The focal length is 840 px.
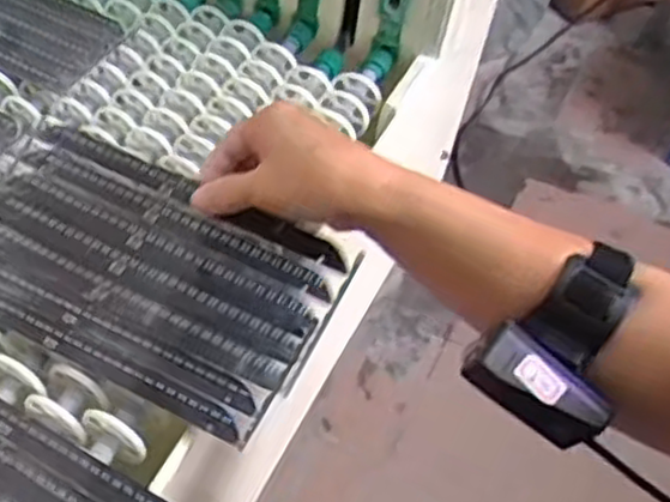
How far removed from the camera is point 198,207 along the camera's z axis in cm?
51.2

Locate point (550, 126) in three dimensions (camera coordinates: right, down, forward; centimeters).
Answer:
(44.6, -26.8, 196.5)

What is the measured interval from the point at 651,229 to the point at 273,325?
5.113ft

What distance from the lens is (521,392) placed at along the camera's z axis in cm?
44.4

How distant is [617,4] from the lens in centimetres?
218.6

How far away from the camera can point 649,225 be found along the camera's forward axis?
1.899 metres

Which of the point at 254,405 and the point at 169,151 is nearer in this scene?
the point at 254,405

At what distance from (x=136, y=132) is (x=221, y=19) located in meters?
0.146

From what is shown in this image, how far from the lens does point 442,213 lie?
1.524 ft

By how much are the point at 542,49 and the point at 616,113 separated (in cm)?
24.1

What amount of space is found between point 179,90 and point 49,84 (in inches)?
4.02

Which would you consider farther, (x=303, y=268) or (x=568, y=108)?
(x=568, y=108)

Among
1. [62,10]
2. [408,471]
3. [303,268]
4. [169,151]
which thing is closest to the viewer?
[303,268]

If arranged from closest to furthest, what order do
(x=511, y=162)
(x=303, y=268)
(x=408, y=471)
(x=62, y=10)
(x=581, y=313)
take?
(x=581, y=313) → (x=303, y=268) → (x=62, y=10) → (x=408, y=471) → (x=511, y=162)

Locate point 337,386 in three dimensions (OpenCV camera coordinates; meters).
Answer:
(-0.002, 0.241, 1.520)

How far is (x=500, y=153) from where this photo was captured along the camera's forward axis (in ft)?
6.341

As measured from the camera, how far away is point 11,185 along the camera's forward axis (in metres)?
0.536

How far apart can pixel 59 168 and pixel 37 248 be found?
0.061 metres

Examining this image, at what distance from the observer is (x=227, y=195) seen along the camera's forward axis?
19.55 inches

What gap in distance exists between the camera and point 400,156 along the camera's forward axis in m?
0.978

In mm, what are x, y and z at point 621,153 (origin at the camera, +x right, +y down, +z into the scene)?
(573, -199, 1918)

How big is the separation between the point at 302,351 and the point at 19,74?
33.2 centimetres

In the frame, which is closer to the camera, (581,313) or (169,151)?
(581,313)
